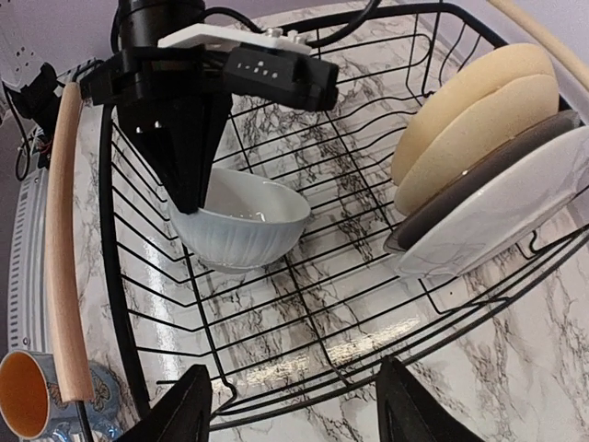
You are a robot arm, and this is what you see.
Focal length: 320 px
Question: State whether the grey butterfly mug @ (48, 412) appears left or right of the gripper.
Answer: Left.

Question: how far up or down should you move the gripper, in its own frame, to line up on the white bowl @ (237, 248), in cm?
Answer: 2.9 centimeters down.

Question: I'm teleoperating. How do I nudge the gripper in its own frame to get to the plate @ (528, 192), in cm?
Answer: 13.9 centimeters right, 3.5 centimeters up, 7.8 centimeters forward.

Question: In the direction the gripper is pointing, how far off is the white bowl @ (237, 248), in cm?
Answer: About 12.7 centimeters.

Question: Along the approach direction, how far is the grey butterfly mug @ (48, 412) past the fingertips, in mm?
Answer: About 25 millimeters.

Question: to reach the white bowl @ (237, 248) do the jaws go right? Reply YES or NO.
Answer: NO.

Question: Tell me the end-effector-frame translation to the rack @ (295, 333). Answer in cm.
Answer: 0.6 centimeters right, 15.2 centimeters down, 16.1 centimeters forward.

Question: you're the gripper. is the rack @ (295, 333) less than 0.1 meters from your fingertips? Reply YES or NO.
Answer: NO.

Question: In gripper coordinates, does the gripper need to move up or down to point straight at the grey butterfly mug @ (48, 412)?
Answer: Down.

